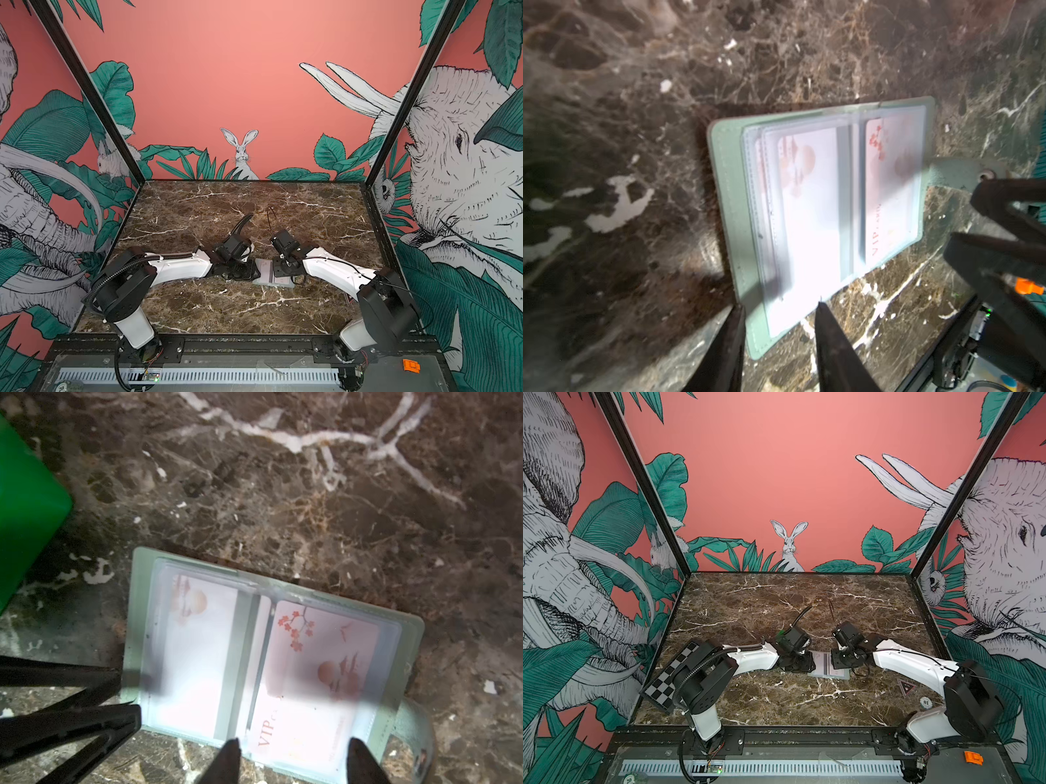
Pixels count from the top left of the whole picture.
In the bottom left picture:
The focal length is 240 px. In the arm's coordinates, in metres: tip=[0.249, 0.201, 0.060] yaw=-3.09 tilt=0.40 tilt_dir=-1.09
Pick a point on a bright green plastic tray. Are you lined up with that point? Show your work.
Bright green plastic tray: pixel (4, 521)
Where the gripper would land: (301, 702)
Error right in the image ≈ -0.143 m
Error up in the image ≈ 0.092 m
Image right, in the arm's axes = (cos(yaw), sin(yaw)) = (cos(-3.09), sin(-3.09)) = (-0.999, -0.052)
Image up, in the arm's axes = (-sin(yaw), cos(yaw)) = (0.052, -0.999)
Move = error right · image right + error up · image up = -0.143 · (-0.999, -0.052) + 0.092 · (0.052, -0.999) = (0.148, -0.084) m
New position = tip + move = (0.249, 0.201) + (0.148, -0.084) = (0.397, 0.117) m
Distance to move = √(0.148² + (-0.084)²) = 0.170 m
Lined up (within 0.02 m)? 0.170 ≥ 0.02, so no
